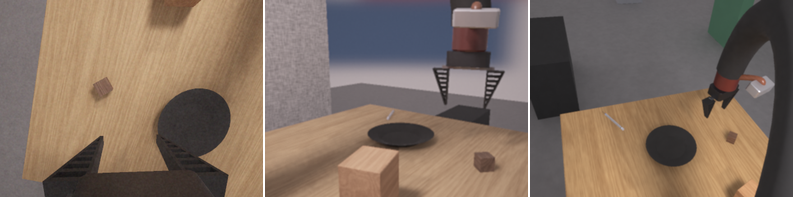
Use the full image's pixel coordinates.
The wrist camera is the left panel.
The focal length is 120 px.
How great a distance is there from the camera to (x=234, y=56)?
0.233 metres

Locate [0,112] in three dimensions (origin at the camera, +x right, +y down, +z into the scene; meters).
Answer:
(-1.082, 0.115, 0.920)

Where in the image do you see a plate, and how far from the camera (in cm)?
[195, 120], 24.9 cm

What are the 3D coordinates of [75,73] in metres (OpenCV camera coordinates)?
(-0.102, -0.044, 0.208)

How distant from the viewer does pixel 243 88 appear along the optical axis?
0.816 feet

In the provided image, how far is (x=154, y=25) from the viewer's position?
0.675ft

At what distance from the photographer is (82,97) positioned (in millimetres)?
218

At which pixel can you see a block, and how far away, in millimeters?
[103, 86], 194 millimeters

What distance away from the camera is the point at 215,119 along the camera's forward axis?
24.8 cm

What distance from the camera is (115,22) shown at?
0.198m

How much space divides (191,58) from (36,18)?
1.107 meters

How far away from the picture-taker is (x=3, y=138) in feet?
3.179

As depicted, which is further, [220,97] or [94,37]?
[220,97]

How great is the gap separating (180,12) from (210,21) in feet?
0.180

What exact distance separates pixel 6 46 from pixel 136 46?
116.2 centimetres

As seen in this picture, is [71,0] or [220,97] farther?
[220,97]

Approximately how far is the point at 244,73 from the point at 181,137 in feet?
0.564

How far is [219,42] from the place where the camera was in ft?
0.734
